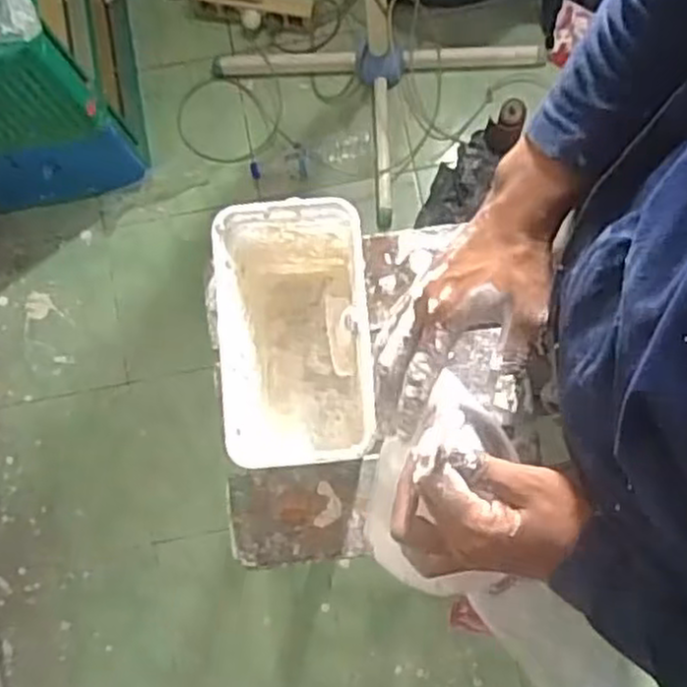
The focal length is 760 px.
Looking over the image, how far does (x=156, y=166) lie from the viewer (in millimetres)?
1492

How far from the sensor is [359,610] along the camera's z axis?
53.34 inches

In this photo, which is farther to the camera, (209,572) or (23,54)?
(209,572)

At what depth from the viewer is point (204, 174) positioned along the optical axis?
1.50m

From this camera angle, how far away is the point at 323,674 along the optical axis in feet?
4.39

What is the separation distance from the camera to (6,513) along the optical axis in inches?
55.43

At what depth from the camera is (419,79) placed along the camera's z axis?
1.50 meters

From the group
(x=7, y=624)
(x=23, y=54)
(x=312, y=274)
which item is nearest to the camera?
(x=312, y=274)

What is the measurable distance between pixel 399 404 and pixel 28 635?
1160 millimetres

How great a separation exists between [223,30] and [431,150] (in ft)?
1.49

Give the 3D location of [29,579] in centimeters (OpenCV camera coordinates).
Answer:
(-55.4, 42.4, 137.7)

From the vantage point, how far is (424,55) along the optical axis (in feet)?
4.92

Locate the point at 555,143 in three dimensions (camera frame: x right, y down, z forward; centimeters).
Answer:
(12.6, -11.6, 44.8)

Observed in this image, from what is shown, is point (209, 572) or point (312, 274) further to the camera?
point (209, 572)

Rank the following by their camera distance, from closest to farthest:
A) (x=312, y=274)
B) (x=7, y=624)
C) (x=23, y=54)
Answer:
(x=312, y=274) < (x=23, y=54) < (x=7, y=624)

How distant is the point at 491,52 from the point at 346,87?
28.6 cm

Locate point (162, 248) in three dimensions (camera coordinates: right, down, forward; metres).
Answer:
(-0.325, -0.169, 1.456)

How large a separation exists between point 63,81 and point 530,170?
35.92 inches

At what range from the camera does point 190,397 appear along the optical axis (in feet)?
4.71

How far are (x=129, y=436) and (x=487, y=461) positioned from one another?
110.8 cm

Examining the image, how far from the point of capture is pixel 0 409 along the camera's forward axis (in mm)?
1452

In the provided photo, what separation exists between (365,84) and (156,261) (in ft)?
1.71

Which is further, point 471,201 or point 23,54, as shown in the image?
point 471,201
